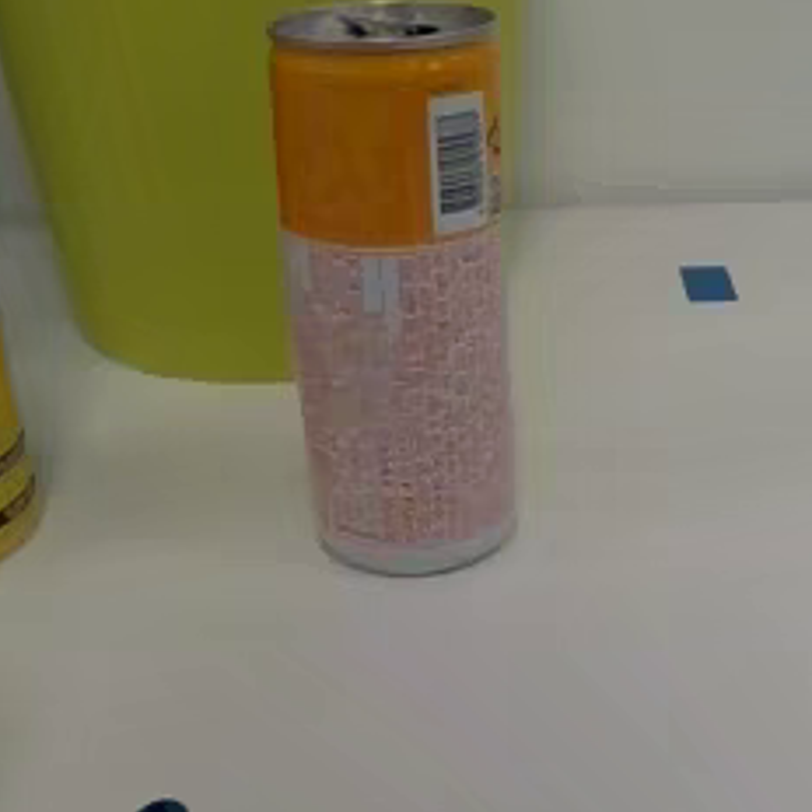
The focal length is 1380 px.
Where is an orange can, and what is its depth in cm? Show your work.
Pixel: (386, 152)
Opposite edges: (290, 291), (503, 283)
Apparent size = √((503 - 290)² + (291 - 283)²) = 213 px
Physical size ≈ 4.9 cm
Distance from the camera = focal length · physical size / apparent size = 1380 · 4.9 / 213 = 31.7 cm
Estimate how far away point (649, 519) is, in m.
0.373
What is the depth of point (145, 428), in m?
0.422
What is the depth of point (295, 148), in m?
0.301
